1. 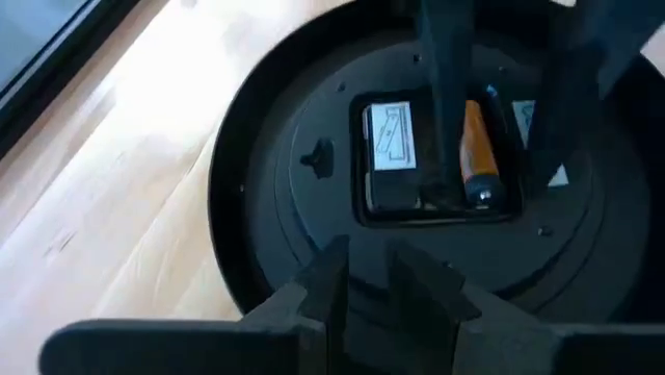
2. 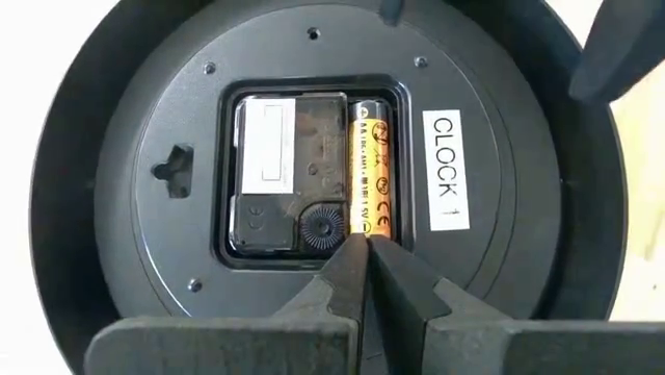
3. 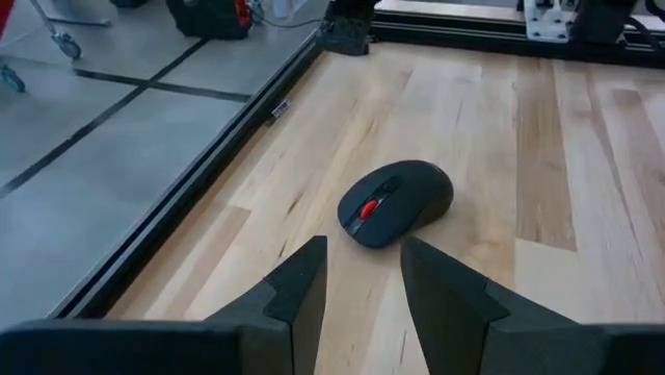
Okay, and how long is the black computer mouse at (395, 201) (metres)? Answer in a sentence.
The longest visible dimension of the black computer mouse at (395, 201) is 0.095 metres.

